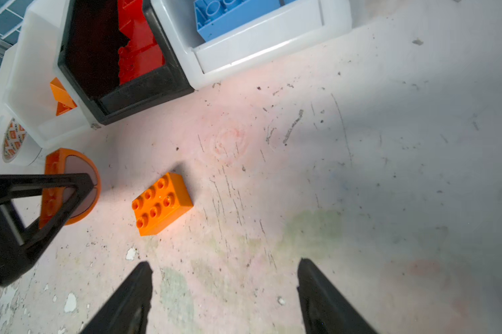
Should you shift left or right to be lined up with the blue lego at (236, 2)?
right
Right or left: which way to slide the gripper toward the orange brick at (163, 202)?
left
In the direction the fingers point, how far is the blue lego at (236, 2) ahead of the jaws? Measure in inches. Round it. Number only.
5
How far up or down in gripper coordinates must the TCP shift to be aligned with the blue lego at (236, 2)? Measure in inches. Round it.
up 4
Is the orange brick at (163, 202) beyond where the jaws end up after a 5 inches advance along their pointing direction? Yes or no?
no
